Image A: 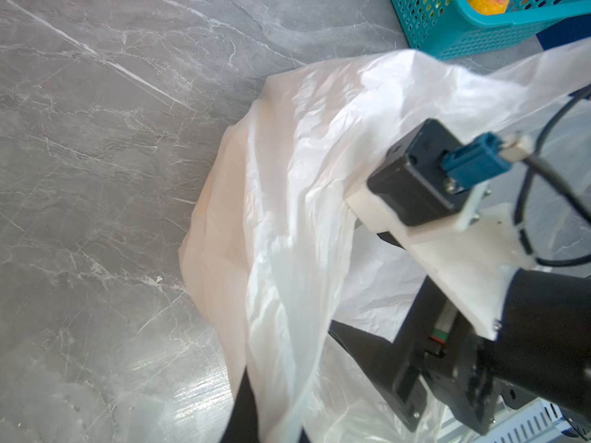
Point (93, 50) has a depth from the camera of 29.2 centimetres.
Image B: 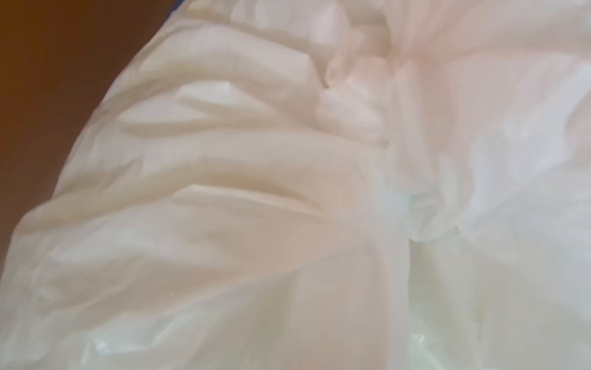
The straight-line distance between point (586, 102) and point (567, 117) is 0.5 centimetres.
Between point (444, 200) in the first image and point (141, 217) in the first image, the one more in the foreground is point (444, 200) in the first image.
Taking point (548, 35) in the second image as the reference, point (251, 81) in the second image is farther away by 4.0 centimetres.
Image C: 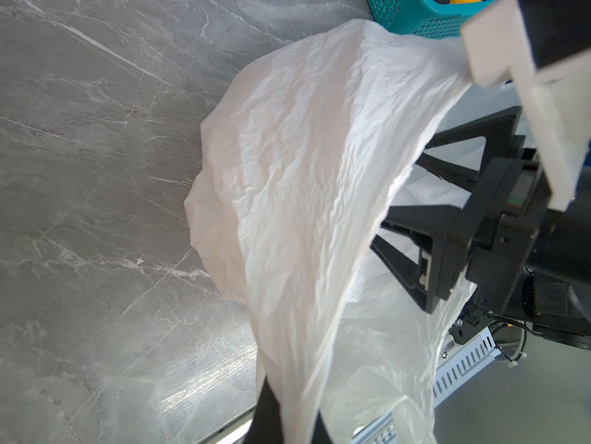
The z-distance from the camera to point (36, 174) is 25.5 centimetres.
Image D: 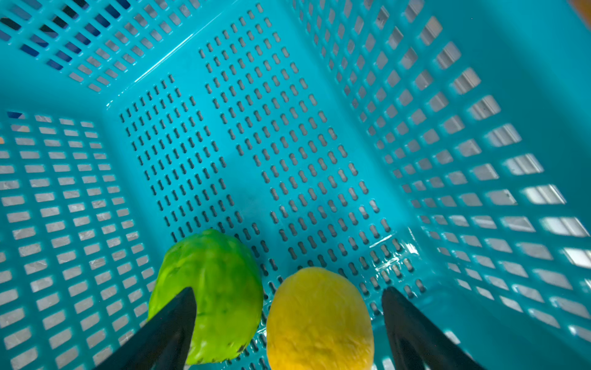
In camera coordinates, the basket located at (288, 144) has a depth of 17.1 centimetres.
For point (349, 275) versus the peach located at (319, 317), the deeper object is point (349, 275).
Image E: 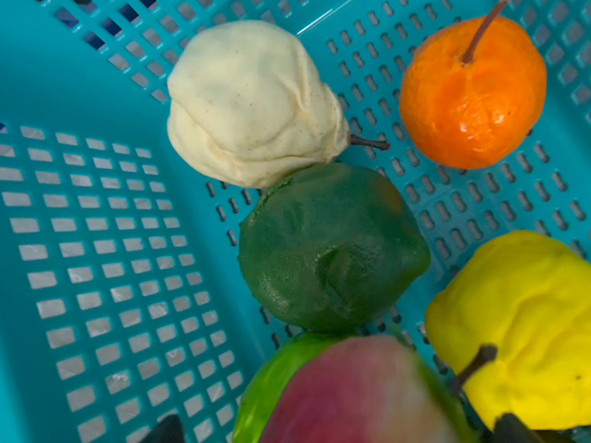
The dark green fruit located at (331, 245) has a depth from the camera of 13.2 centimetres.
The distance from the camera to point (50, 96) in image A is 26.9 centimetres.
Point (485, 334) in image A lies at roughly 13.0 centimetres from the camera.
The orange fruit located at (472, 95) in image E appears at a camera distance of 14.0 centimetres.
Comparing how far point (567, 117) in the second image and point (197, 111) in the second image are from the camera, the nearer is point (567, 117) in the second image.
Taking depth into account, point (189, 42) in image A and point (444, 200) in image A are 37.9 centimetres apart.
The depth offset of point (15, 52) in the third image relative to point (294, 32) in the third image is -11.2 centimetres.
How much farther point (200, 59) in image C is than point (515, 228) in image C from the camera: 20.8 centimetres.
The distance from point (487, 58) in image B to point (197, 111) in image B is 7.5 centimetres.
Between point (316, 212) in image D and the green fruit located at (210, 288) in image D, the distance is 8.8 centimetres.
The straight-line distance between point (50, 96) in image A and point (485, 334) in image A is 45.9 centimetres.
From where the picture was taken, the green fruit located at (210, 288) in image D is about 11.5 centimetres away.
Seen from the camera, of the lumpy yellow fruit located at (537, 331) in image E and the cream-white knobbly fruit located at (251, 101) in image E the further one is the cream-white knobbly fruit.
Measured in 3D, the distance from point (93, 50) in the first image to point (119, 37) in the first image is 3.7 centimetres.
